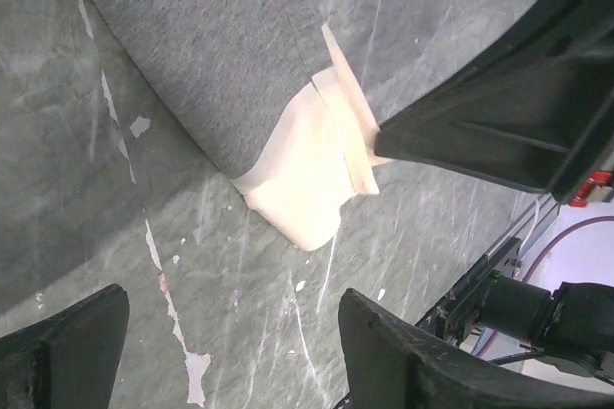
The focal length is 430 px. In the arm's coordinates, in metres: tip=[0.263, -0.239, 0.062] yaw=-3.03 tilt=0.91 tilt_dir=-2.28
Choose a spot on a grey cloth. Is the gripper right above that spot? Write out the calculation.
Grey cloth: at (227, 55)
Spot straight below the gripper: (152, 255)
Offset right in the picture ≈ 0.027 m
Offset up in the picture ≈ 0.079 m
Picture right, in the arm's axes = (cos(yaw), sin(yaw)) = (cos(-3.03), sin(-3.03)) = (-0.994, -0.111)
Picture up, in the arm's axes = (-sin(yaw), cos(yaw)) = (0.111, -0.994)
Move = offset right × picture right + offset up × picture up = 0.027 × (-0.994, -0.111) + 0.079 × (0.111, -0.994) = (-0.018, -0.082) m
New position = tip + move = (0.263, -0.239) + (-0.018, -0.082) = (0.245, -0.321) m
Length of the move = √((-0.018)² + (-0.082)²) = 0.084 m
Lined up (within 0.02 m)? 0.084 ≥ 0.02, so no
